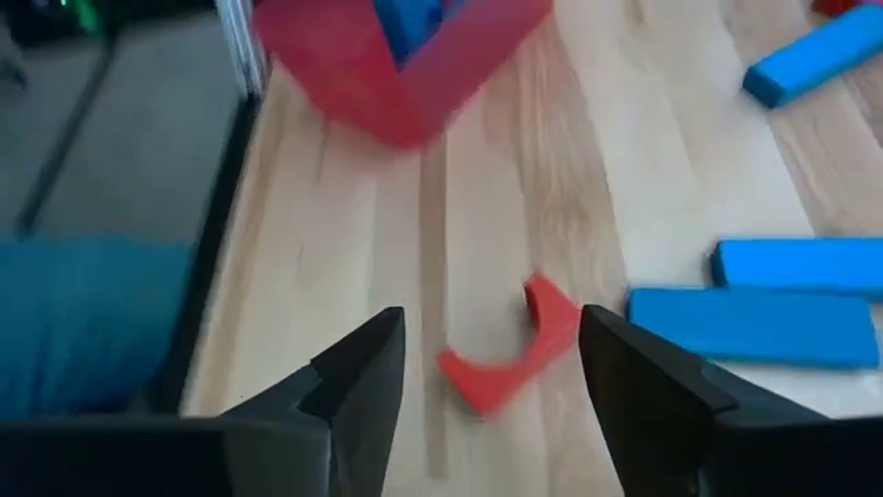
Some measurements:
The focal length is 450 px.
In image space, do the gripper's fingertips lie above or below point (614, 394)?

In the picture, the gripper's fingertips are above point (614, 394).

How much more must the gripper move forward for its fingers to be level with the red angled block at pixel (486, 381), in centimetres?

I'd say 5.4 cm.

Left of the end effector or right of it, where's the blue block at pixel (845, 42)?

Right, that's it.

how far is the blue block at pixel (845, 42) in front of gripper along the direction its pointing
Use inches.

Approx. 6.4 in.

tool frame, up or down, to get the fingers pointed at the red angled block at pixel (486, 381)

You'd move down.

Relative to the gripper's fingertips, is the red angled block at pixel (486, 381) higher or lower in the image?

In the image, the red angled block at pixel (486, 381) appears lower than the gripper's fingertips.

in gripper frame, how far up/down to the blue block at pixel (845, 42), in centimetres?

Shift 7.7 cm up.

